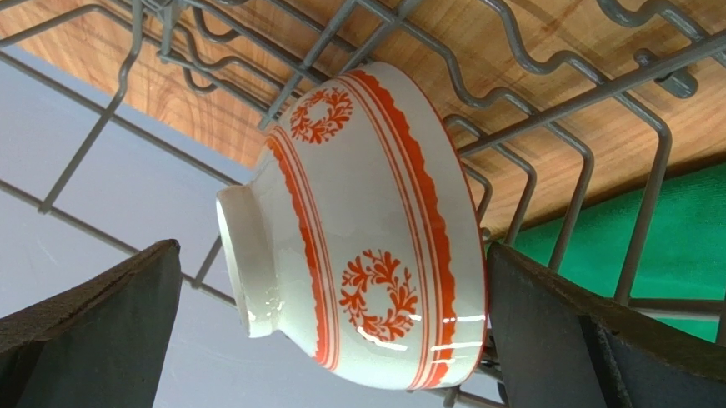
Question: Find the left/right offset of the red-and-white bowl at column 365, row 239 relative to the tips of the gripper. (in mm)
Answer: 9 millimetres right

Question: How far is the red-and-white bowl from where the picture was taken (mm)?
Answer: 142 millimetres

